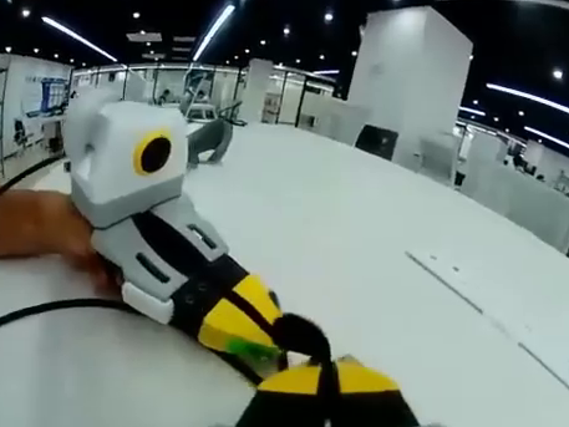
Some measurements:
**How much distance separates the camera from the desk seen at <397, 330>? I need it in millimeters. Return JSON.**
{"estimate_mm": 178}

**Would you say pixel <213, 385> or pixel <309, 168> is farther from the camera? Return JSON.**
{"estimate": "pixel <309, 168>"}

**Pixel <253, 212> and pixel <371, 159>: which is further from the camera? Return JSON.**
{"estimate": "pixel <371, 159>"}

**what depth is pixel <249, 189> at
I need it in millimeters. Return JSON.**
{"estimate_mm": 430}

**How do pixel <501, 167> and pixel <217, 209> compare, which is closer to the camera? Return JSON.**
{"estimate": "pixel <217, 209>"}

**What's the distance between pixel <501, 167> and the desk seen at <397, 330>? I need it in millimeters. Return JSON.**
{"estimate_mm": 917}

**Kindly provide the distance between pixel <371, 159> and pixel <217, 209>. I need it in millimeters. Return JSON.**
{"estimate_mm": 794}

**What is the true 3D distance from pixel <309, 168> to pixel <213, 385>? I need it in millimeters. Return JSON.**
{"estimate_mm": 563}

